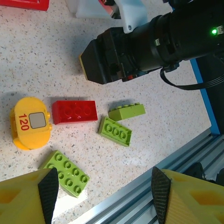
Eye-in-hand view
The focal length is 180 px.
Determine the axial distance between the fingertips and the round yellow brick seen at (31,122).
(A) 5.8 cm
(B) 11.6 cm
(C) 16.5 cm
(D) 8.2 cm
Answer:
B
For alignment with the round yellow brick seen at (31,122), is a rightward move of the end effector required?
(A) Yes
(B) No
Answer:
B
